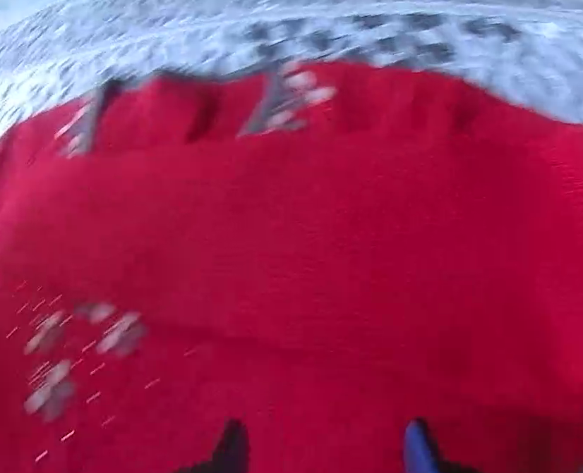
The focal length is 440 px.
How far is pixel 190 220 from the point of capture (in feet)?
0.69

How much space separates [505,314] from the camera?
0.14 metres

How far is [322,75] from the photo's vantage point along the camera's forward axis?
0.800 feet

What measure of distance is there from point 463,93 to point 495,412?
0.16m

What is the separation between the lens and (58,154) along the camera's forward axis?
0.29 metres

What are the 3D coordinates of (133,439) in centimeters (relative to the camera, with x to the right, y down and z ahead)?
(-7.1, 8.4, 16.4)

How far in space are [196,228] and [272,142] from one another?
0.06m

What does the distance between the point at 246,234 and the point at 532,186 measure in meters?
0.13

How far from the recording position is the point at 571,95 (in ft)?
0.64

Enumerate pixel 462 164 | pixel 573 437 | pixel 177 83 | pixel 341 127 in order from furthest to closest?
1. pixel 177 83
2. pixel 341 127
3. pixel 462 164
4. pixel 573 437

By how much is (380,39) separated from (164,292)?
204mm

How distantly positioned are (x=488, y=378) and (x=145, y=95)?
274 millimetres

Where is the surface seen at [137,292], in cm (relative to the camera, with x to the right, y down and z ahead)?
(-7.4, 2.5, 19.8)

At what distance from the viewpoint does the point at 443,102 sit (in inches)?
8.15

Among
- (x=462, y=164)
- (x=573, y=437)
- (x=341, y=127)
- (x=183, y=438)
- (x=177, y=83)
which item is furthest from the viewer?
(x=177, y=83)

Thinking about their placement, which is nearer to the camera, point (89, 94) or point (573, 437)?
point (573, 437)

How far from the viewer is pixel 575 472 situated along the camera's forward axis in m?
0.11

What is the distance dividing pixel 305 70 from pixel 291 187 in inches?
3.53

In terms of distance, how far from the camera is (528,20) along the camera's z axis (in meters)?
0.23

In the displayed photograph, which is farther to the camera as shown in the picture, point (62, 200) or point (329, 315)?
point (62, 200)

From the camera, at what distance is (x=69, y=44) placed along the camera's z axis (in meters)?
0.39

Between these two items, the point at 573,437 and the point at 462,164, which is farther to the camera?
the point at 462,164

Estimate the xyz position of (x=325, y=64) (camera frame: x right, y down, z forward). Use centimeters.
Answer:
(1.9, -10.6, 24.8)
